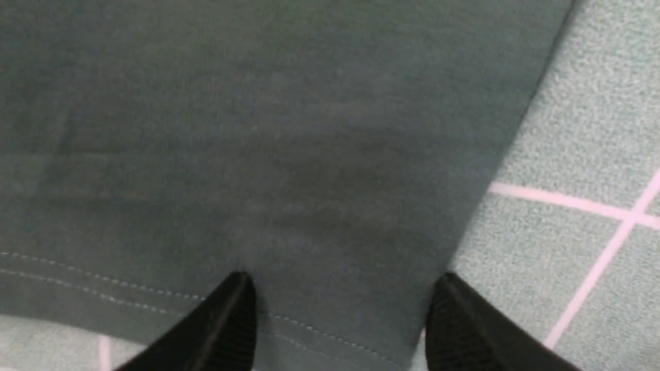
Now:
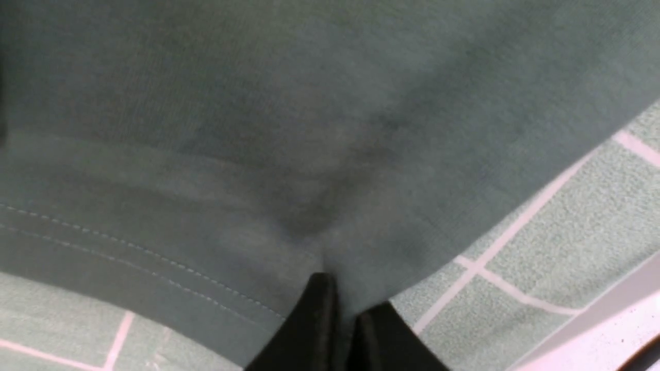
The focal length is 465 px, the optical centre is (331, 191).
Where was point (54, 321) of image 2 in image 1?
out of view
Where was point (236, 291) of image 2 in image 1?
out of view
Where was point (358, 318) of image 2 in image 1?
on the gripper
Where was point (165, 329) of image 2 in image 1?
out of view
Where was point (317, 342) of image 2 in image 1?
on the gripper
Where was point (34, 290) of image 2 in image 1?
out of view
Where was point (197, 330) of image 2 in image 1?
out of view
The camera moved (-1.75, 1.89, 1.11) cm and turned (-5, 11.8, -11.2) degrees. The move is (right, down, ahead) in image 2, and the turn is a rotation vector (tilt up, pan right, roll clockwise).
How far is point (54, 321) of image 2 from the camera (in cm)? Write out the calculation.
Match in image 1: out of view, so can't triangulate
Depth by eye: about 13.1 cm
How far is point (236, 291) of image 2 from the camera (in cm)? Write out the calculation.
Match in image 1: out of view, so can't triangulate
Depth by eye: about 12.0 cm
